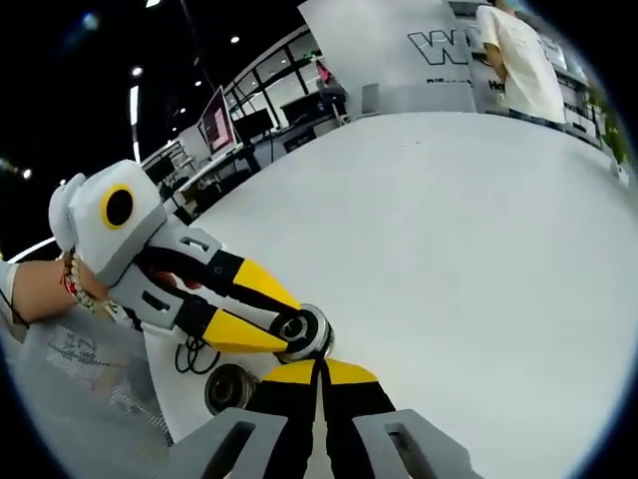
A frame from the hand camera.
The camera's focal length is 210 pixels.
Q: From this vantage point, how far off is pixel 263,315 (cm)?
A: 17.1 cm.
Q: How far apart, point to point, are the wheel at 301,332 and pixel 437,212 (cm)?
A: 17.4 cm.
Q: So how far is pixel 338,82 from pixel 303,254 (cm)?
A: 253.0 cm.
Q: In this picture, how far from the camera is the wheel at 301,332 (cm)?
A: 12.2 cm.
Q: From the camera's point of view, which is nearer: pixel 338,82 or pixel 346,344?
A: Pixel 346,344.
